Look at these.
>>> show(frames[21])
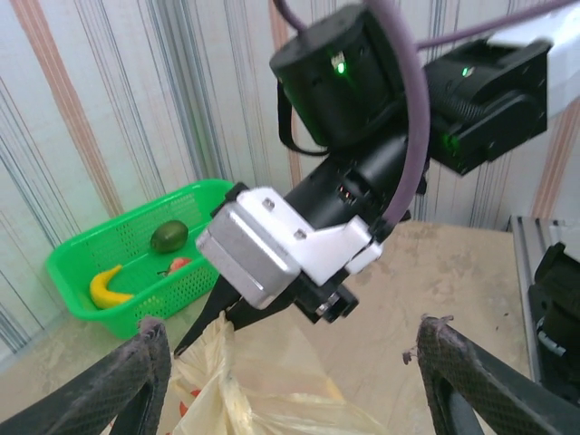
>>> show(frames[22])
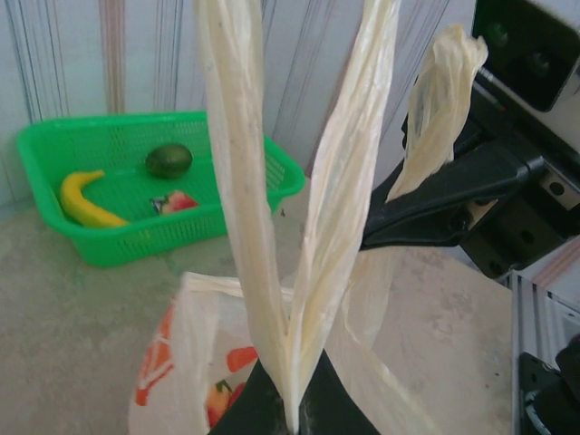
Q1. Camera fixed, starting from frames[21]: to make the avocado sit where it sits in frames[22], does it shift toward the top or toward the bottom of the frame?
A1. toward the top

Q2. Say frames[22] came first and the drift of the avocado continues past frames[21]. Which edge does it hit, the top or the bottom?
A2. the bottom

